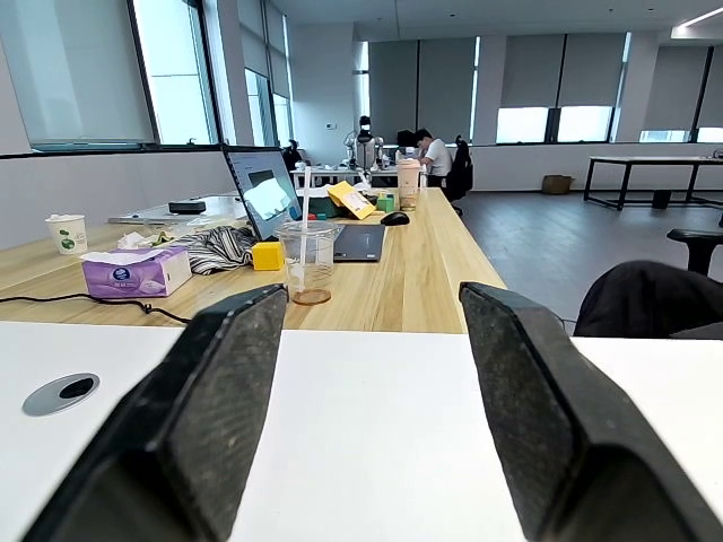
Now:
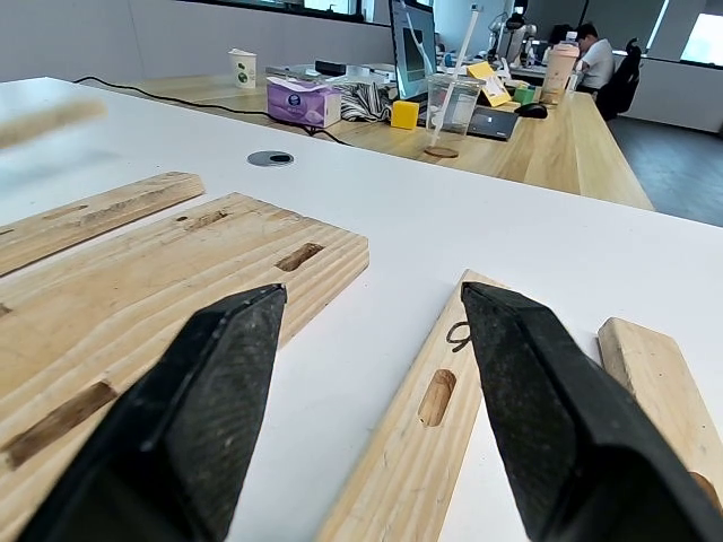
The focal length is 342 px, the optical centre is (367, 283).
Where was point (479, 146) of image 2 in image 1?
[352, 275]
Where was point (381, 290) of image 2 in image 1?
out of view
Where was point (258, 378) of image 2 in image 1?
on the gripper
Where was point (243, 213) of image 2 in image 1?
out of view
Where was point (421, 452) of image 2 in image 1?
out of view
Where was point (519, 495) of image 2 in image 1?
on the gripper
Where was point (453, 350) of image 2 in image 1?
out of view
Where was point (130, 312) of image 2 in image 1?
out of view
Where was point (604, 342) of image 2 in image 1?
out of view
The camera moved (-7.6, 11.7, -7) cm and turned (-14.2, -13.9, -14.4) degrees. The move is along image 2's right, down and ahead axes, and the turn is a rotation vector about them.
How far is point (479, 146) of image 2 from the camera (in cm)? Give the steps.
Same point in image 1: (352, 275)
Lens distortion: small
Corrected for the turn = (352, 275) rotated by (14.2, 13.9, 14.4) degrees = (450, 194)
Parallax in y = 194 - 146 = 48 px
Pixels from centre = 194 - 283 = -89 px
Depth = (focal length · move down - pixels from centre · move ahead) / parallax = (342 · 11.7 - (-89) · (-7)) / 48 = (4001.4 - 623) / 48 = 3378.4 / 48 = 70.4 cm
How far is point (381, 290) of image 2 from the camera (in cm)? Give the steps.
Same point in image 1: out of view, so can't triangulate
Depth by eye ≈ 25.4 cm
